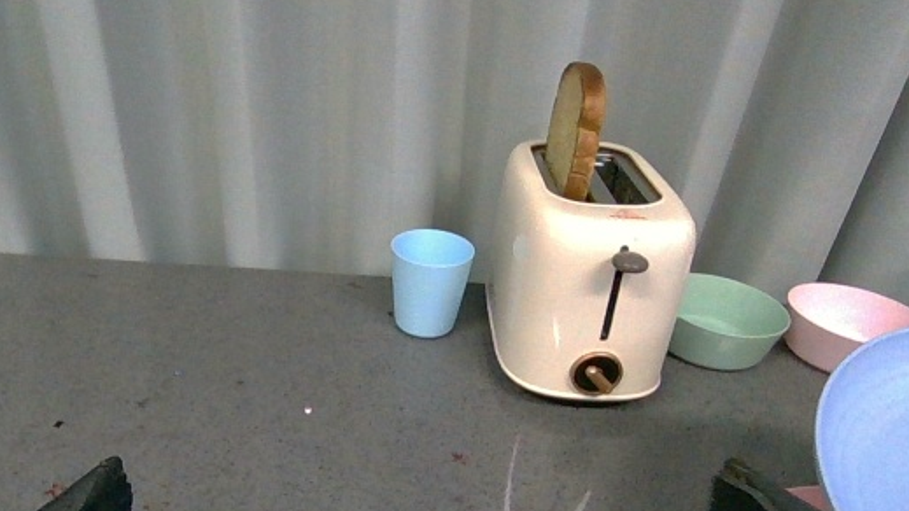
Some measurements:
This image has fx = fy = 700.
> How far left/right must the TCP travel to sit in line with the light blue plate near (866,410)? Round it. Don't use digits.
right by twenty-four centimetres
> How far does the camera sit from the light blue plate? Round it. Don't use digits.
thirty-three centimetres
